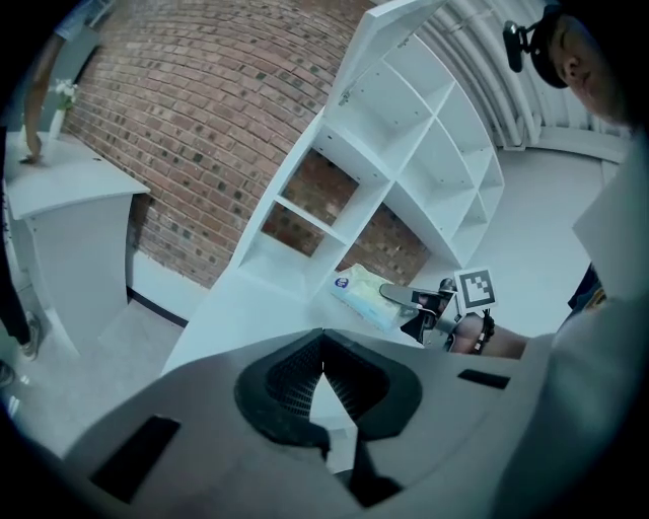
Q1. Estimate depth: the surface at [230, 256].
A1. 717 mm

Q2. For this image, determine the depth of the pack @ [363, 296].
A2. 263 mm

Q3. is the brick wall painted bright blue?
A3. no, it's bare brick in reddish-brown tones.

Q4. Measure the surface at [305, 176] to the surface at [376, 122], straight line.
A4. 422 mm

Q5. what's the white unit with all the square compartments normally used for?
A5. storing or displaying things

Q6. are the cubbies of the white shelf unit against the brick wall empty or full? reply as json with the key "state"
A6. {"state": "empty"}

